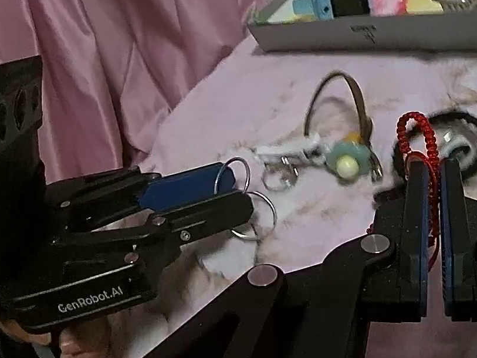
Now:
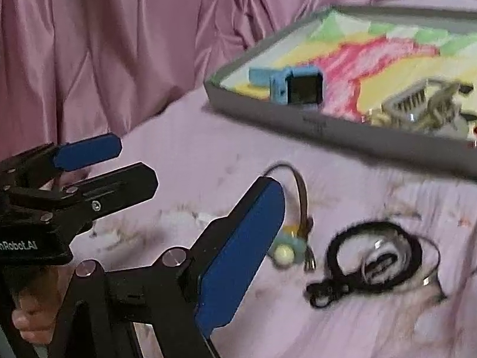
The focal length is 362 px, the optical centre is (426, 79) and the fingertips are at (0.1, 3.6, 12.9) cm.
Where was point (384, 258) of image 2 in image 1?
[456, 152]
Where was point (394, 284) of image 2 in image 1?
[469, 175]
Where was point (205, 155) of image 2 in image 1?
[257, 90]
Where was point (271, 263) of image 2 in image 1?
[335, 178]
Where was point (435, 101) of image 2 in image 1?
out of view
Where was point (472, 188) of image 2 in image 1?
out of view
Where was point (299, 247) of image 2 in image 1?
[362, 156]
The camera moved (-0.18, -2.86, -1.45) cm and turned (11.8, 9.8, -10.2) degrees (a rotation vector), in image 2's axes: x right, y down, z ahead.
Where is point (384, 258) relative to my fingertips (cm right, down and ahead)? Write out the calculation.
Match in image 1: (456, 152)
Lens distortion: too large to triangulate
Depth by eye ≈ 18.3 cm
Right of the camera ≈ -2.3 cm
Down from the camera ≈ 10.0 cm
From the fingertips = (right, down, depth) - fingertips = (-2.3, 10.0, 18.3) - (0.1, 3.6, 12.9) = (-2.4, 6.4, 5.4) cm
Between the fingers? no
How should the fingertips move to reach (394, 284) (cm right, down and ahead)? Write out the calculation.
Match in image 1: (469, 175)
Lens distortion: too large to triangulate
Depth by eye ≈ 16.2 cm
Right of the camera ≈ -1.6 cm
Down from the camera ≈ 10.4 cm
From the fingertips = (right, down, depth) - fingertips = (-1.6, 10.4, 16.2) - (0.1, 3.6, 12.9) = (-1.7, 6.8, 3.3) cm
Between the fingers? no
